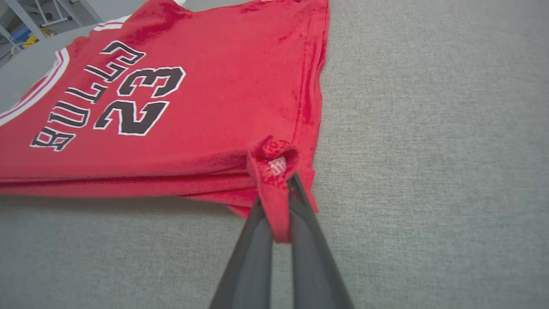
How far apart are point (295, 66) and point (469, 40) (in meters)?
0.163

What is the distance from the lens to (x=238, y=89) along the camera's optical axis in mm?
195

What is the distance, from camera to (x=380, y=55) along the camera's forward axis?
192 millimetres

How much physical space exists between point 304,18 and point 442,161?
196 mm

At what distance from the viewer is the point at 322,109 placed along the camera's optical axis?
0.172 m

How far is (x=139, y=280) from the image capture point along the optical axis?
0.144 metres

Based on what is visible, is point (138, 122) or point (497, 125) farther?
point (138, 122)

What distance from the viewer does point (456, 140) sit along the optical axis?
14.1 cm

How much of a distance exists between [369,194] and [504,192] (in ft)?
0.261

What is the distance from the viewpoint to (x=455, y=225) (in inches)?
4.69

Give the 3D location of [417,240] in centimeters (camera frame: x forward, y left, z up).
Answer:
(12.0, -8.4, -5.0)

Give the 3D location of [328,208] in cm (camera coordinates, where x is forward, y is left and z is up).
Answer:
(13.7, -3.6, -3.6)

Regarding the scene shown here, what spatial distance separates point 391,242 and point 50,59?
0.554 metres

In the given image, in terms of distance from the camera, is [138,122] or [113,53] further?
[113,53]

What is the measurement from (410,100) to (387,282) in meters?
0.130

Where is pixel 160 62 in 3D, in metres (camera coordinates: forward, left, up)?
(0.241, 0.132, 0.105)

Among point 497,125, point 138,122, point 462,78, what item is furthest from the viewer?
point 138,122

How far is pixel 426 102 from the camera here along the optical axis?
159 mm

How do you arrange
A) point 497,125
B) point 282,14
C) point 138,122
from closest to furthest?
point 497,125, point 138,122, point 282,14

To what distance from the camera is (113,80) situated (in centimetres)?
24.2

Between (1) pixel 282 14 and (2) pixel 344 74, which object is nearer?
(2) pixel 344 74

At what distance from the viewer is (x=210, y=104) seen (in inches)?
7.52

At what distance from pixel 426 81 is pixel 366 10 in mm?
124
